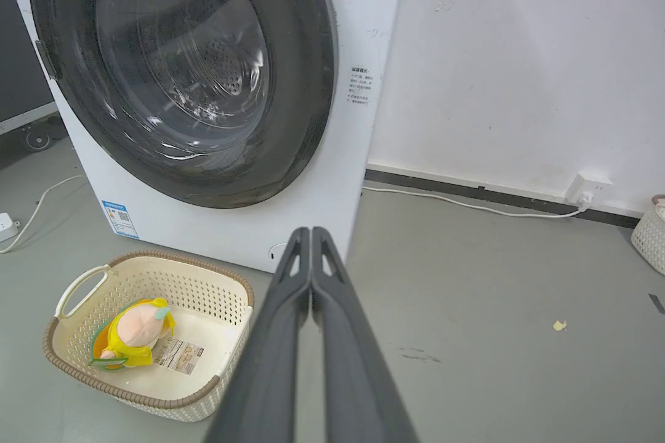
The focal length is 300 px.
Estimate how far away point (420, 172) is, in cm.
104.1
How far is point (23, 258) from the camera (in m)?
0.760
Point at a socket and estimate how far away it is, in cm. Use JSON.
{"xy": [590, 183], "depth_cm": 88.0}
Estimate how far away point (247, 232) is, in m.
0.647
